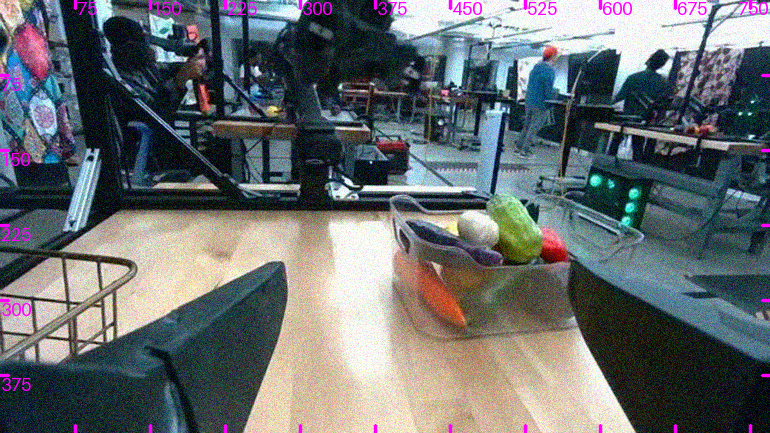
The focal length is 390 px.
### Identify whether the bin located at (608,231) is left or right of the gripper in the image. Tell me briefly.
Pretty sure it's right.

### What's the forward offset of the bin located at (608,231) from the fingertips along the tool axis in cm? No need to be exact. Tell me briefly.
It's 33 cm.

